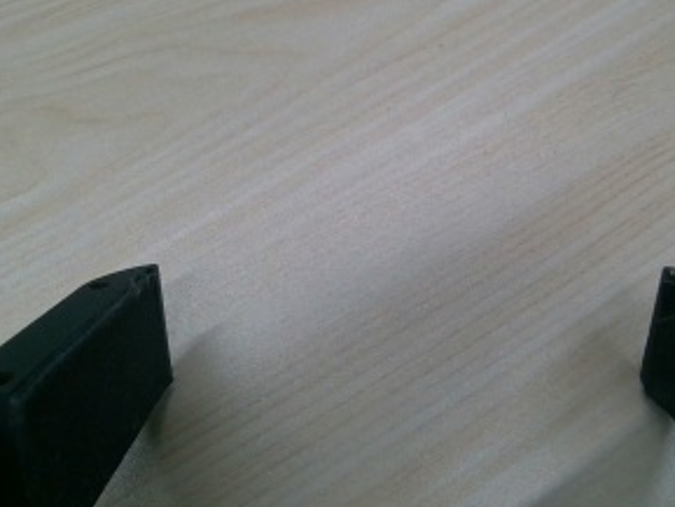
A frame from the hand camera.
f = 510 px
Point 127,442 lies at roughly 8 cm from the camera.
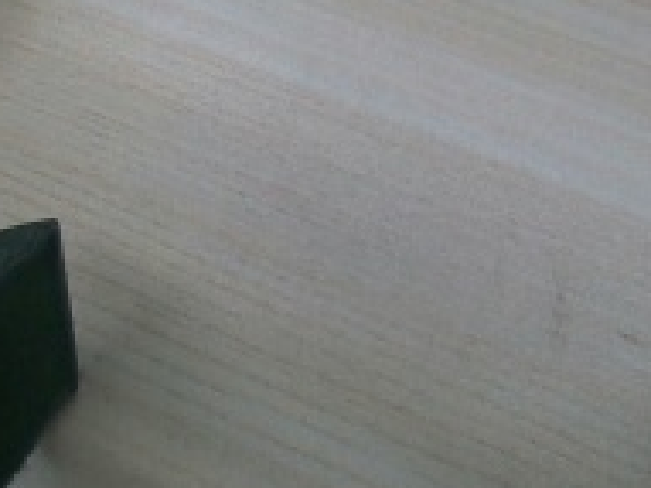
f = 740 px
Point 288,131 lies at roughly 11 cm from the camera.
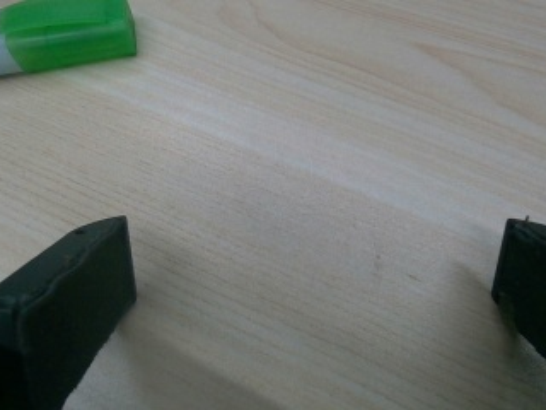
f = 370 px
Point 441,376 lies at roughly 9 cm from the camera.
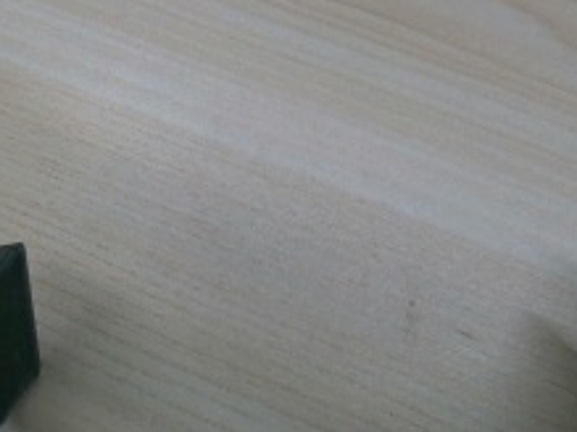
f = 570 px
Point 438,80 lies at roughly 13 cm from the camera.
